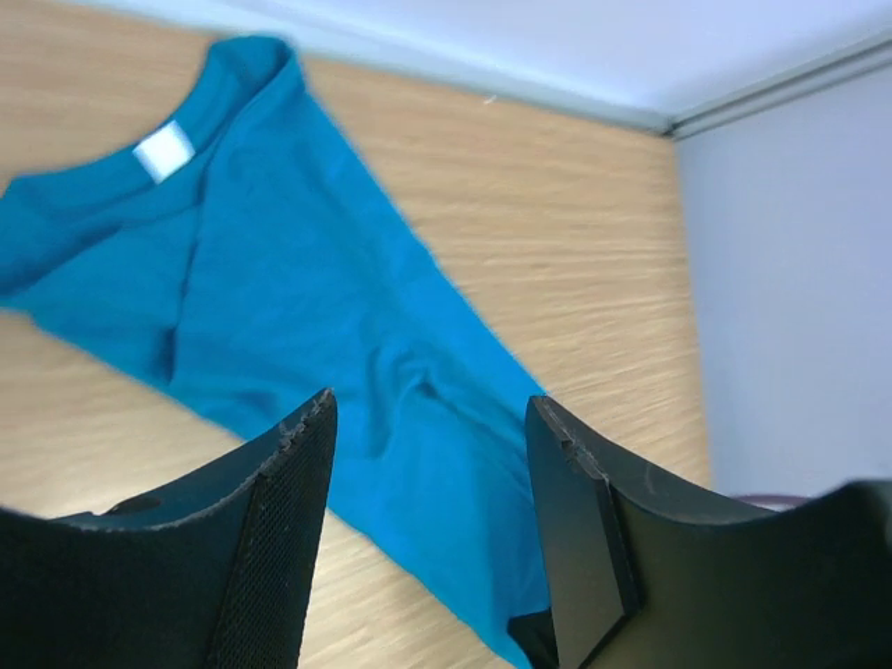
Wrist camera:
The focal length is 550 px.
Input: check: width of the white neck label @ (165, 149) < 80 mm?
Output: Yes
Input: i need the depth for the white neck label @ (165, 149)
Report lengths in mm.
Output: 326
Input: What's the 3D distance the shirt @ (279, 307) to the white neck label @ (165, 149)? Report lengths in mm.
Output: 115
